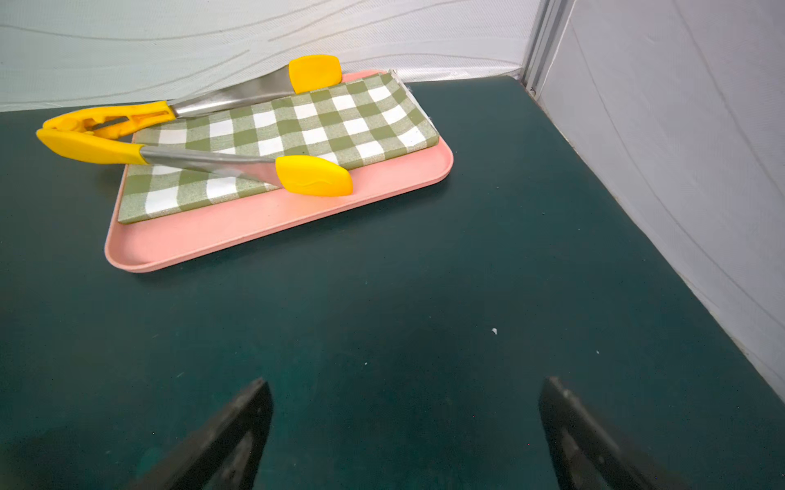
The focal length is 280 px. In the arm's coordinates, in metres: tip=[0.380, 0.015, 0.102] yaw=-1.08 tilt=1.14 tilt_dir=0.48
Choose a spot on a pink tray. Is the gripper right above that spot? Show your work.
Pink tray: at (238, 228)
Where the gripper would land: (396, 433)
Gap right in the image ~ -0.145 m
Gap up in the image ~ 0.141 m
Image right, in the arm's axes = (cos(yaw), sin(yaw)) = (cos(-1.08), sin(-1.08)) = (0.471, -0.882)
Image up, in the arm's axes = (-sin(yaw), cos(yaw)) = (0.882, 0.471)
Move = gap right * image right + gap up * image up = -0.145 * (0.471, -0.882) + 0.141 * (0.882, 0.471) = (0.056, 0.194) m
Target = tip + move = (0.380, 0.015) + (0.056, 0.194) = (0.436, 0.209) m
Length of the move = sqrt(0.056**2 + 0.194**2) = 0.202 m
Lined up (within 0.02 m)? 0.202 >= 0.02, so no
